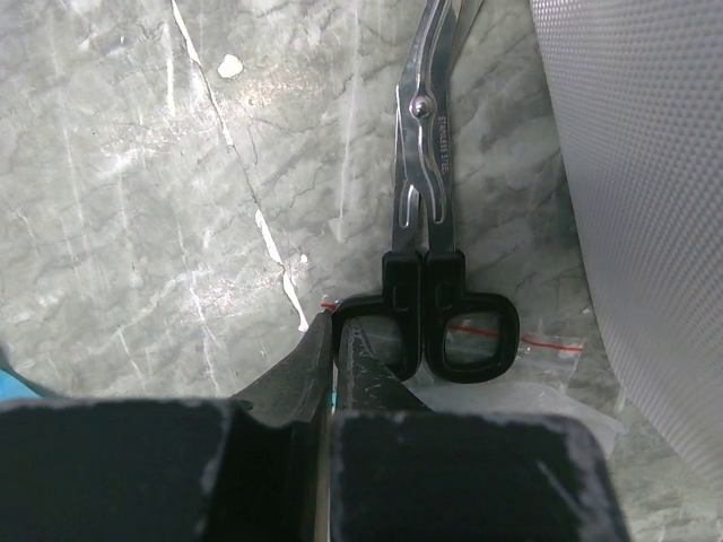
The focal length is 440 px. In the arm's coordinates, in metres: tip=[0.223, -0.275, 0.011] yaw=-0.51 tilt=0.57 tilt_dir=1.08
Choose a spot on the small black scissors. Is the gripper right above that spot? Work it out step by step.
Small black scissors: at (425, 294)
Spot straight below the gripper: (343, 321)
Gap right in the image ≈ 0.027 m
Gap up in the image ≈ 0.014 m
Image right, in the arm's axes = (cos(yaw), sin(yaw)) = (cos(-0.51), sin(-0.51)) = (0.873, -0.488)
Image up, in the arm's axes = (-sin(yaw), cos(yaw)) = (0.488, 0.873)
Move = gap right * image right + gap up * image up = 0.027 * (0.873, -0.488) + 0.014 * (0.488, 0.873) = (0.030, -0.001) m
Goal = tip + move = (0.223, -0.275) + (0.030, -0.001) = (0.253, -0.276) m
Distance to move = sqrt(0.030^2 + (-0.001)^2) = 0.030 m
Lined up (within 0.02 m)? 0.030 >= 0.02, so no
